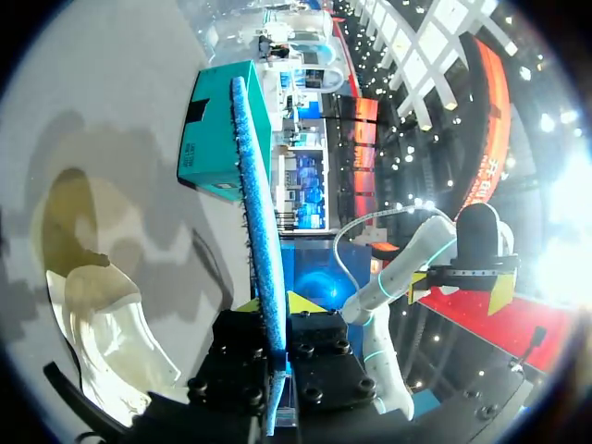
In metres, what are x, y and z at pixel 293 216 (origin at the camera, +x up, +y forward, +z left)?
(0.152, 6.439, -0.125)

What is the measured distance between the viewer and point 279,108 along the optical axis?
5.28 meters

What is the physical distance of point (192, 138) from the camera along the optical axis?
342 mm

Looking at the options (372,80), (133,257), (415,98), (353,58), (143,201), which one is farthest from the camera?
(372,80)

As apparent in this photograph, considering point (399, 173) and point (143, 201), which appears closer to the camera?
point (143, 201)

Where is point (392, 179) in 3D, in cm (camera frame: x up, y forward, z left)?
(145.3, 606.6, -358.8)

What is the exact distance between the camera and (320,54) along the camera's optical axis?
436.0cm

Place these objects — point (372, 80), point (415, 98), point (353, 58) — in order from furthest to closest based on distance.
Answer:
1. point (372, 80)
2. point (353, 58)
3. point (415, 98)

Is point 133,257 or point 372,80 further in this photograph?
point 372,80

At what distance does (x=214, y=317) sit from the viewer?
0.49 metres

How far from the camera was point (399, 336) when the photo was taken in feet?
16.59

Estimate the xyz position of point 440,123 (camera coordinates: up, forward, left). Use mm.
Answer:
(2573, 3498, -3959)

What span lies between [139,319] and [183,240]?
0.26m

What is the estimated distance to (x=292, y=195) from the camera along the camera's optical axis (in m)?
6.47

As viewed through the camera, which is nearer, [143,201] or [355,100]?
[143,201]

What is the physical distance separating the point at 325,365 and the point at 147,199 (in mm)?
332

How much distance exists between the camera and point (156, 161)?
275mm

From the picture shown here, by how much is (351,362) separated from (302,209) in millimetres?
6458

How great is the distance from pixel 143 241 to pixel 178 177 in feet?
0.52

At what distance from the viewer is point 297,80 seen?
5241mm

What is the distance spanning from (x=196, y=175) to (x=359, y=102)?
747.3cm

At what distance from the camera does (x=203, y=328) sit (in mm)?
418

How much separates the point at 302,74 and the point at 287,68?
2.250ft
